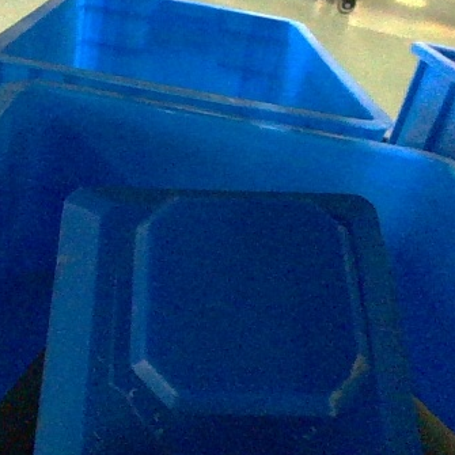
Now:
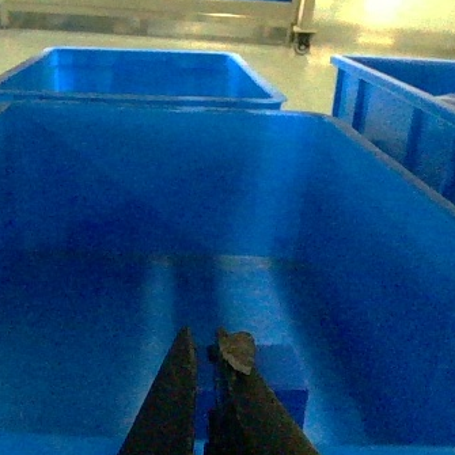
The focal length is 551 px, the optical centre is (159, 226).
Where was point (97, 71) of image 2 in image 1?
[130, 19]
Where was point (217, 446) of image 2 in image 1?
on the gripper
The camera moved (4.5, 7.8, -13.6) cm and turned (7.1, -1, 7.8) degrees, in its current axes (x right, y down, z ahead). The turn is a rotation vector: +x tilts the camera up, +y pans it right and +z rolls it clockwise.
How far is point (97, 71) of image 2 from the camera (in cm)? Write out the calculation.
Match in image 1: (130, 19)
Lens distortion: small
With the camera's turn undone = (130, 19) rotated by (-7.1, 1, -7.8) degrees = (118, 99)
Parallax in y = 99 - 71 = 28 px
Pixels from centre = 99 - 226 = -127 px
Depth = (focal length * move down - pixels from centre * move ahead) / parallax = (551 * 7.8 - (-127) * (-13.6)) / 28 = (4297.8 - 1727.2) / 28 = 2570.6 / 28 = 91.8 cm
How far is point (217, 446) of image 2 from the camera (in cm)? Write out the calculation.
Match in image 1: it moves with the camera, so can't triangulate
Depth ≈ 8.8 cm
